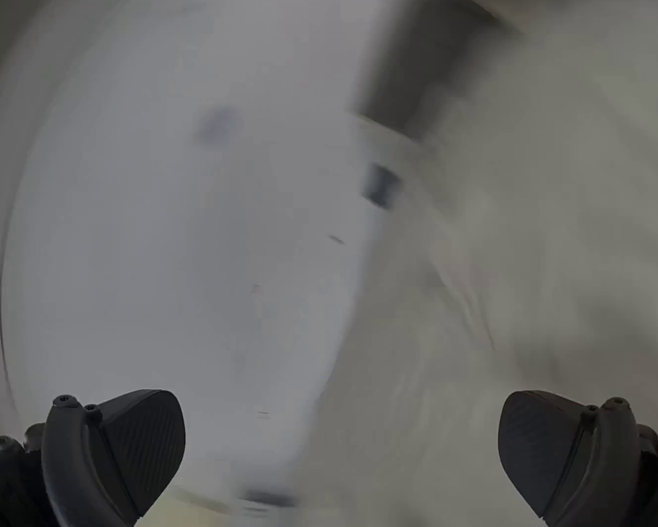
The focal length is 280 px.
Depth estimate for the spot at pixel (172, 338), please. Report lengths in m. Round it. Approx. 1.27 m.
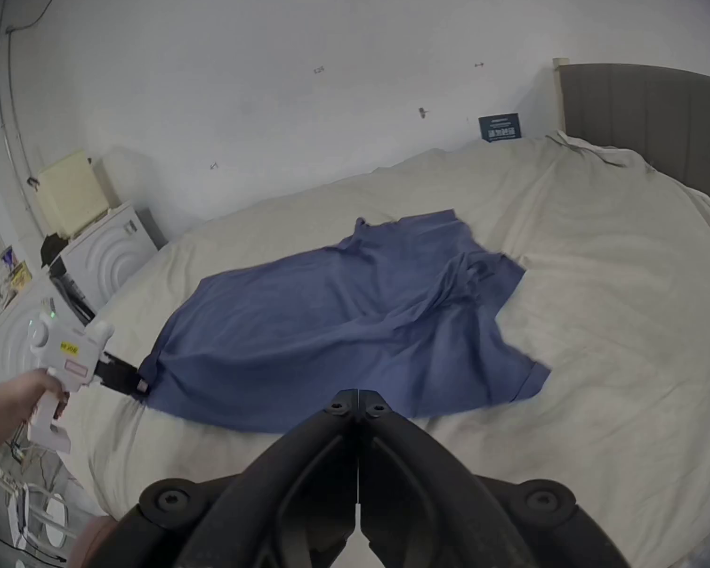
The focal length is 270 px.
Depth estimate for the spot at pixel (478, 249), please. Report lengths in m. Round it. Approx. 0.35 m.
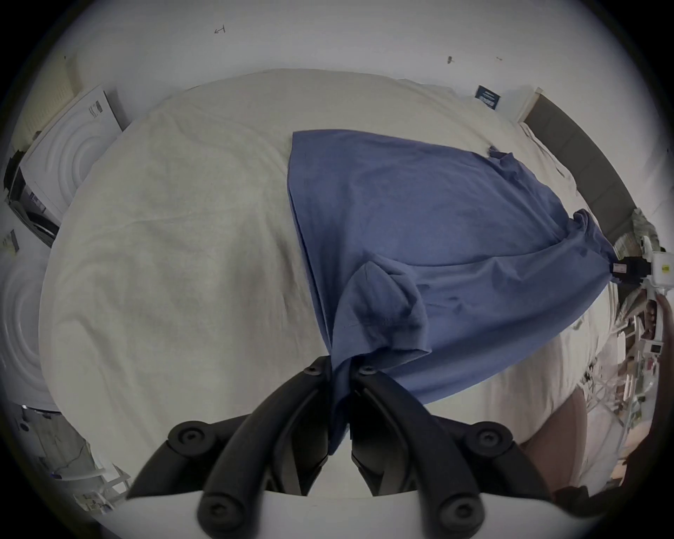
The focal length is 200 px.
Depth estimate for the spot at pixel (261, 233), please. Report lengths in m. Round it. Approx. 0.19 m.
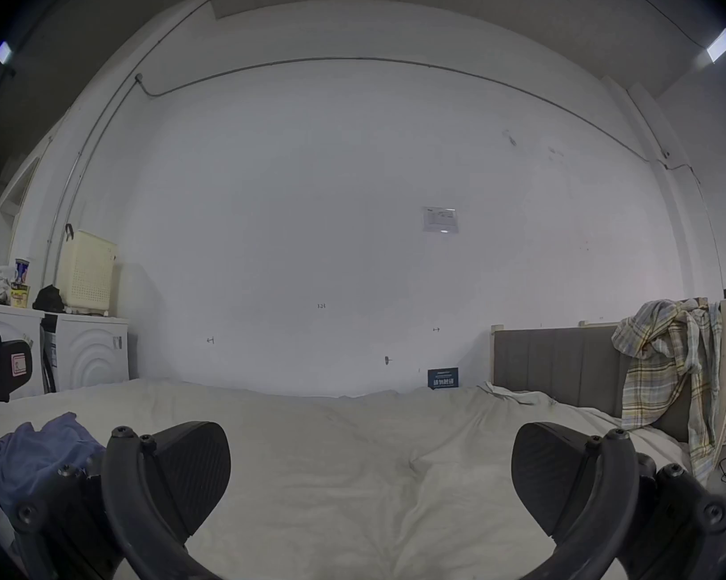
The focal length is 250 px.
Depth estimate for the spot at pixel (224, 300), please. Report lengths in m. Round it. Approx. 1.28 m.
